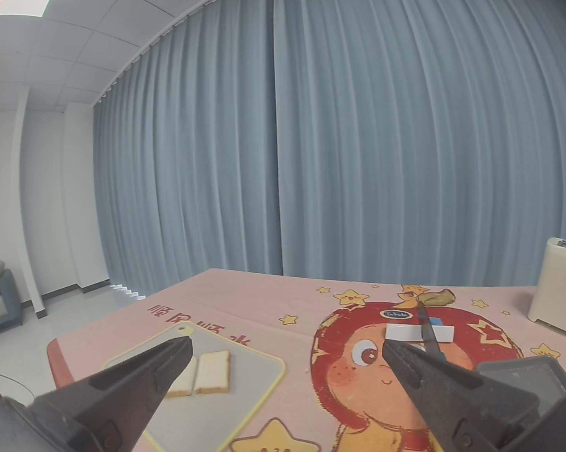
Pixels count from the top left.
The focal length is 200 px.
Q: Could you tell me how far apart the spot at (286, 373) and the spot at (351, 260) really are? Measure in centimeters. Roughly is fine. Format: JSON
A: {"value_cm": 86}
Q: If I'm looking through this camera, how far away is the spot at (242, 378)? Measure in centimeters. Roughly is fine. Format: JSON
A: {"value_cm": 23}
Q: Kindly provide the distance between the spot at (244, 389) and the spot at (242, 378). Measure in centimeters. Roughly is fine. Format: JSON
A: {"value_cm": 2}
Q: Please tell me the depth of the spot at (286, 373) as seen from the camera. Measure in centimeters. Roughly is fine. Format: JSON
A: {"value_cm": 24}
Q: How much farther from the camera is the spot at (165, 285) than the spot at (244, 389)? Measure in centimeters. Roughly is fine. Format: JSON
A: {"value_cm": 158}
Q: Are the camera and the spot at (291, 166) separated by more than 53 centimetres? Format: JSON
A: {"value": true}
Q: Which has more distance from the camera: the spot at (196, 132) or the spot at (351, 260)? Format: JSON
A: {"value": "spot at (196, 132)"}
